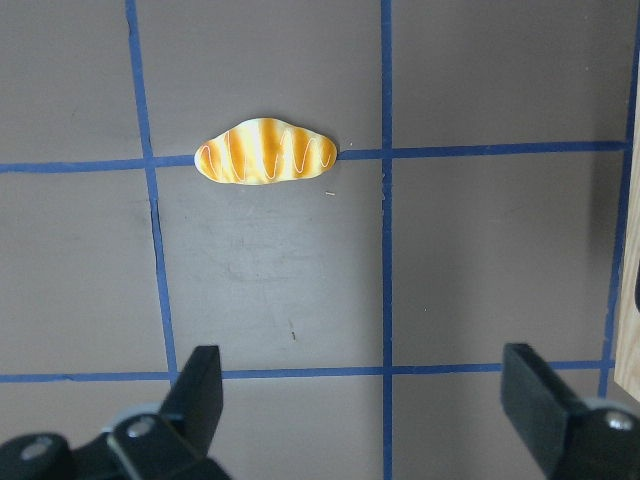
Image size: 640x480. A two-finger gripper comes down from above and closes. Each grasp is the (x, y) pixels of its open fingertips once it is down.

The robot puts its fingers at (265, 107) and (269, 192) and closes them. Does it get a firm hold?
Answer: Yes

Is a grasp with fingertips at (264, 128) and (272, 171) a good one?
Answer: No

